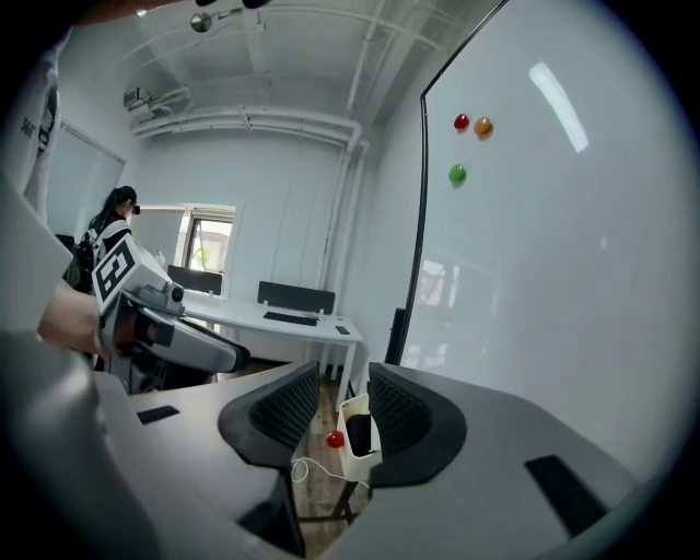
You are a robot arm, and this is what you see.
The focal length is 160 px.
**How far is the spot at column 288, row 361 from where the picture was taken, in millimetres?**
1783 mm

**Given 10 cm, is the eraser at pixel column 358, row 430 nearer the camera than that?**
Nope

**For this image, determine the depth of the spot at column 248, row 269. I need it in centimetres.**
166.0 cm

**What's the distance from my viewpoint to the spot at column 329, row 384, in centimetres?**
167.3 cm

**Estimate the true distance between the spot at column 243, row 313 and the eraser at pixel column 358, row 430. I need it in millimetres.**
1402 mm

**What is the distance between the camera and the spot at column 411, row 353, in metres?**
0.259 m

